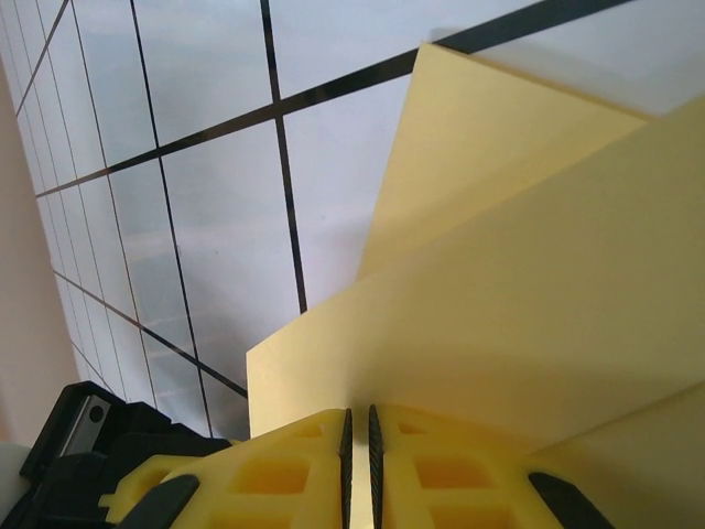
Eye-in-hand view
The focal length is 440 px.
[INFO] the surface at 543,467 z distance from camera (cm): 6.4
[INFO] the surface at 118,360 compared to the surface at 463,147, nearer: surface at 463,147
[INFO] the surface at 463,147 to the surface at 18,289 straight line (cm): 70.7
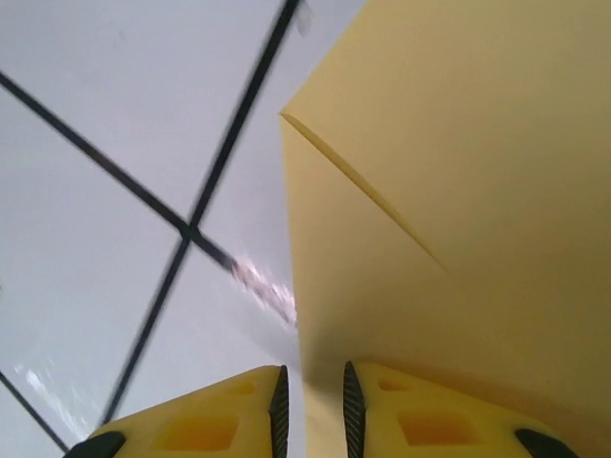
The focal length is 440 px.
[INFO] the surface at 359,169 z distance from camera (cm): 8.7
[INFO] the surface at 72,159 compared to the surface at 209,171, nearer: surface at 209,171
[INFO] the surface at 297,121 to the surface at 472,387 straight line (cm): 6.4
